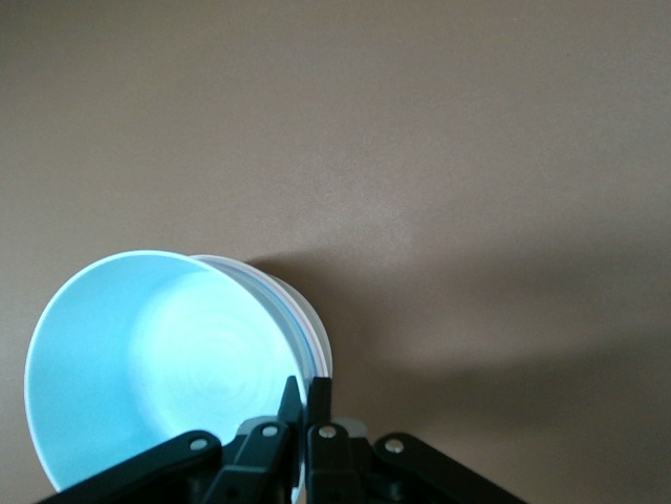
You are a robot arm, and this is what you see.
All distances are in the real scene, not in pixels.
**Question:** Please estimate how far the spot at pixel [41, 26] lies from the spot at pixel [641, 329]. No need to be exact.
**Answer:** 40 cm

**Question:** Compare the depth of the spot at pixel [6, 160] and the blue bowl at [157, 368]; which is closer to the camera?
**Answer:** The blue bowl at [157, 368]

